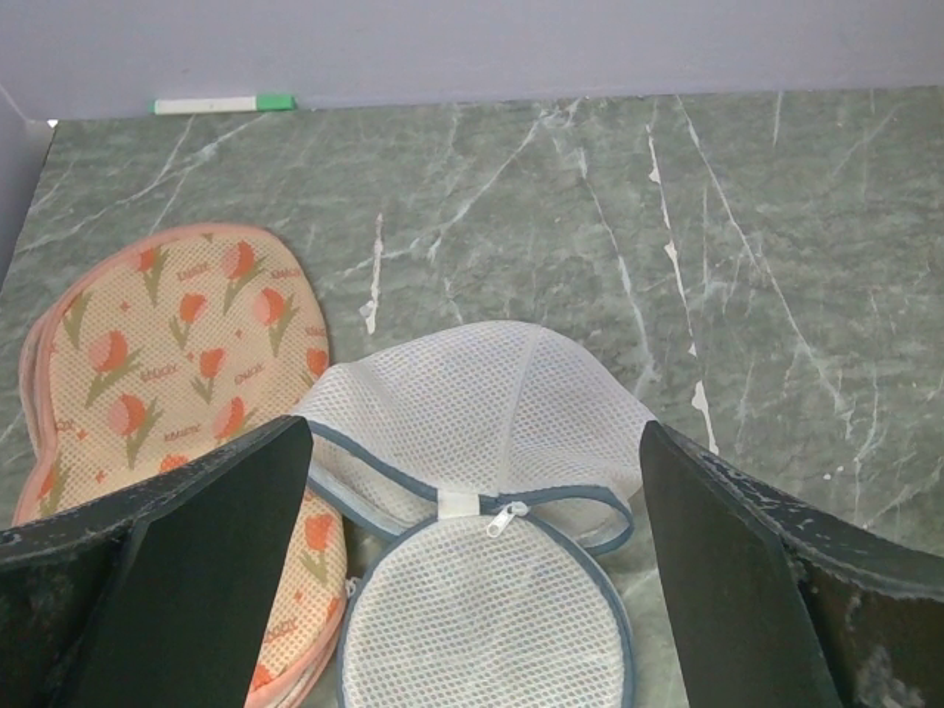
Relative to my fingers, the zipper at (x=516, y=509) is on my right.
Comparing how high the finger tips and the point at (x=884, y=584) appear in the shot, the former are higher.
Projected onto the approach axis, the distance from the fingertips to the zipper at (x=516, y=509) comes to 8 centimetres.
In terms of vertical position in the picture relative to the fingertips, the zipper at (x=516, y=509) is further down.
